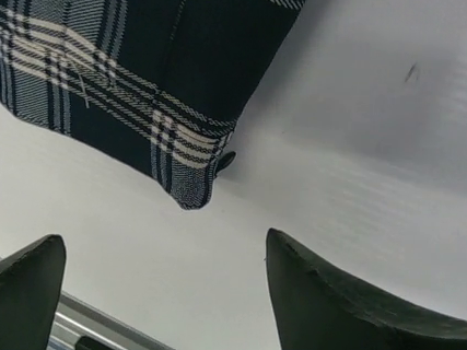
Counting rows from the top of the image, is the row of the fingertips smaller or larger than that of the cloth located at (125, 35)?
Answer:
Larger
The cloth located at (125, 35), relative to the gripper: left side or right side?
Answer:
Left
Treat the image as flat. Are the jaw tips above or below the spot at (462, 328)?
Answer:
Above
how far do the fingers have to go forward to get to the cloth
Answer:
Around 6.2 cm
